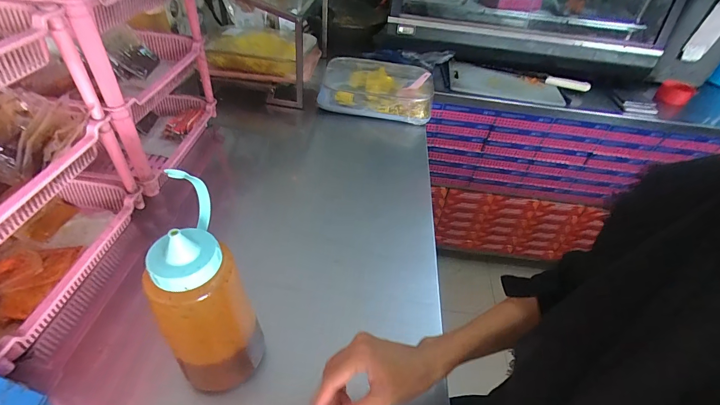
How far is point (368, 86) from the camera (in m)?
0.915
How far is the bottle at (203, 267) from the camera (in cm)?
36.6
